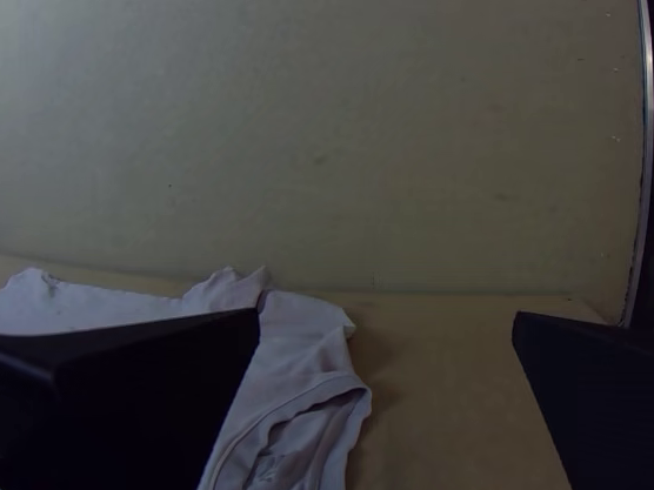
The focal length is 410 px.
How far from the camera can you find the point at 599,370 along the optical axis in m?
0.061

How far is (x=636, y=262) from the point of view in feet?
1.610

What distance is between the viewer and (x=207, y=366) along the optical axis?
83 millimetres

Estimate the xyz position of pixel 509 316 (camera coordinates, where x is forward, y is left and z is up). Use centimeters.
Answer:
(46.5, -22.6, -9.3)

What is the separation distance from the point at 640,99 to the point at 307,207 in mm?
532

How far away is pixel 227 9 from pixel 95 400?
62.5 cm

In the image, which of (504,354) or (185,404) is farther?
(504,354)

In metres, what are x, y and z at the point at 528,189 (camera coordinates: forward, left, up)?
(0.509, -0.279, 0.075)

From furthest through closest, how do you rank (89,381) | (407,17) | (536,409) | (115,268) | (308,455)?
(115,268) > (407,17) > (536,409) > (308,455) > (89,381)

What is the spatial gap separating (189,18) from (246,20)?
10.4 centimetres

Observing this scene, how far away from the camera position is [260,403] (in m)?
0.309

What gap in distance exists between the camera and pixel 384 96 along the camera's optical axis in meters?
0.521

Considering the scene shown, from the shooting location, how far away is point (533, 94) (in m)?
0.477

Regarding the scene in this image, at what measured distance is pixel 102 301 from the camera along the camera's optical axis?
51.1 centimetres

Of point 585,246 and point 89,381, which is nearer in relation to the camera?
point 89,381

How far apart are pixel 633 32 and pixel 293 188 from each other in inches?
22.76

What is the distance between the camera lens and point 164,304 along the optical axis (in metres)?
0.511

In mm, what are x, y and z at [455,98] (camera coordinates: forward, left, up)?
(502, -171, 199)

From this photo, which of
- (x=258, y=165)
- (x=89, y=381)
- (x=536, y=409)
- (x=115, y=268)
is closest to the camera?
(x=89, y=381)

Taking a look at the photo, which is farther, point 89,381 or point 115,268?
point 115,268

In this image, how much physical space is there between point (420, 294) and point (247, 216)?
0.905ft

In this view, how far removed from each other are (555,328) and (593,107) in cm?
54.5

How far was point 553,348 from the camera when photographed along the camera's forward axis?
79mm
